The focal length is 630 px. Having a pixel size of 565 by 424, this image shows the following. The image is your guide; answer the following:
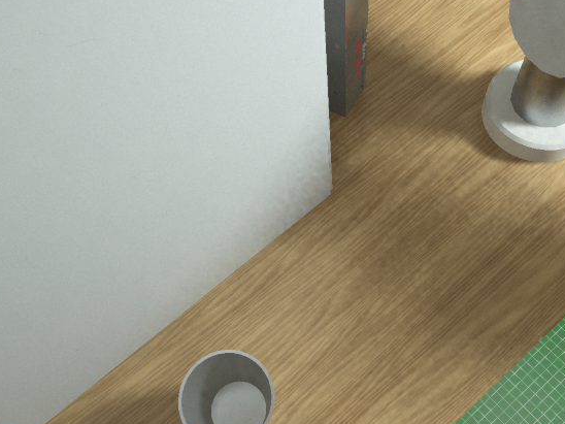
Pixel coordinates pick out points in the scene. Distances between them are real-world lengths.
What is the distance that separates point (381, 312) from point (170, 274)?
0.229 metres

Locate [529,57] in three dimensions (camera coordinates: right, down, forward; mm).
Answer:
(243, -152, 625)

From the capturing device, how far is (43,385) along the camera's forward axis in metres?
0.597

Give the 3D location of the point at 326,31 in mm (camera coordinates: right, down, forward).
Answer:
(46, -188, 660)

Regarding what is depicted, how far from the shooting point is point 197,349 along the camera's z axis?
0.679 metres

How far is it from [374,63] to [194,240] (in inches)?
14.58

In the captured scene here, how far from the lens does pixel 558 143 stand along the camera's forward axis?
704 millimetres

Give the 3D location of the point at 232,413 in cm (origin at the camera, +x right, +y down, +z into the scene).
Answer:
(-5.1, 20.4, 64.3)

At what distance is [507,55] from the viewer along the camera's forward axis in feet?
2.634

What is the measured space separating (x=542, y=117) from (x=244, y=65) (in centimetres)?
39.7

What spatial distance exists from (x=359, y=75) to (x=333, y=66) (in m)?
0.062

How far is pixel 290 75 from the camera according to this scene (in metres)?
0.505

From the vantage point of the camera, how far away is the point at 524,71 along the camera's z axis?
680 millimetres

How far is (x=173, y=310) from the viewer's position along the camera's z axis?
67.5 cm

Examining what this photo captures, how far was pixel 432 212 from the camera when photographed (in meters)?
0.721

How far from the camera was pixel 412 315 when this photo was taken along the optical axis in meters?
0.673
